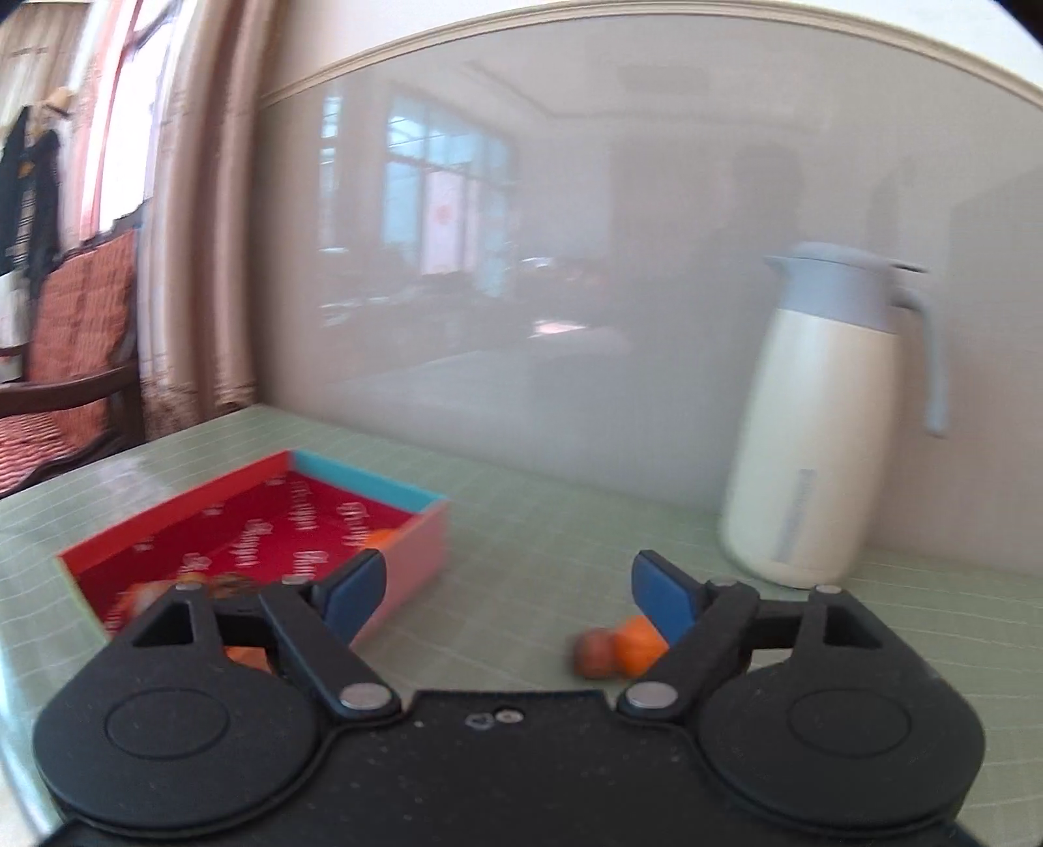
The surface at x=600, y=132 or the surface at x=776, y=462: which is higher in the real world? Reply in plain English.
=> Of the surface at x=600, y=132 and the surface at x=776, y=462, the surface at x=600, y=132 is higher.
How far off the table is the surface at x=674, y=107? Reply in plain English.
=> Measured up from the table, the surface at x=674, y=107 is at 0.406 m.
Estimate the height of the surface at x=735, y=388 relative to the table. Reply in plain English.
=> Relative to the table, the height of the surface at x=735, y=388 is 0.124 m.
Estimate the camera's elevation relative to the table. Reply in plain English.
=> The lens's height over the table is 0.224 m.
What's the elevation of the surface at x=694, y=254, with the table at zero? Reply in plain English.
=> Relative to the table, the height of the surface at x=694, y=254 is 0.249 m.
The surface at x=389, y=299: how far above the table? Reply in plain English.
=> Measured up from the table, the surface at x=389, y=299 is at 0.169 m.
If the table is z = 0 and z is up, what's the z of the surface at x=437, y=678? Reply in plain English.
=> The surface at x=437, y=678 is 0.000 m above the table.
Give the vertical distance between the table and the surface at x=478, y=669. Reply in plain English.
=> Measured up from the table, the surface at x=478, y=669 is at 0.000 m.
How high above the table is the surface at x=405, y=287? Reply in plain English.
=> Measured up from the table, the surface at x=405, y=287 is at 0.186 m.
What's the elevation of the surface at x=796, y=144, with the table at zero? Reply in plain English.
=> The surface at x=796, y=144 is 0.380 m above the table.
